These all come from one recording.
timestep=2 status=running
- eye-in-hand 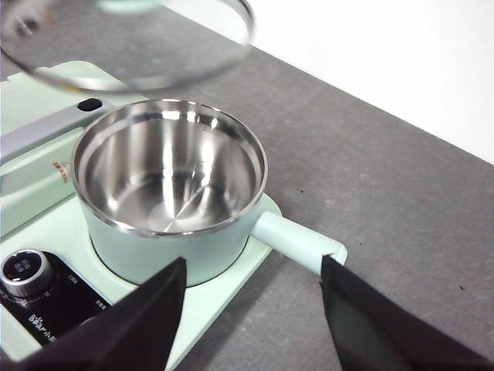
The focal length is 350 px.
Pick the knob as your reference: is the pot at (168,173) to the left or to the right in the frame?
right

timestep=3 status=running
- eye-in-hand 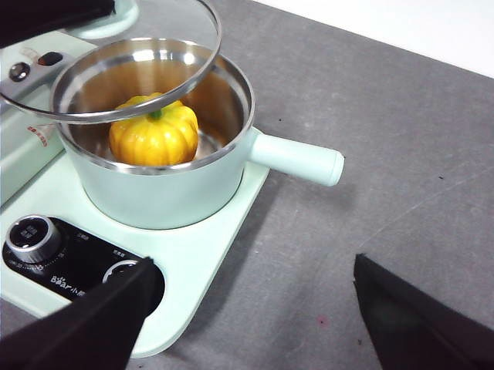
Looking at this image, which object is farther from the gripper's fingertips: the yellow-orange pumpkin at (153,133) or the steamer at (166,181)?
yellow-orange pumpkin

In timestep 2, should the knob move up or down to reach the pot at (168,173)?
up

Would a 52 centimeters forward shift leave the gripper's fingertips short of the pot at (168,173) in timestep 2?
no

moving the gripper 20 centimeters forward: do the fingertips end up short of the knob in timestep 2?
no

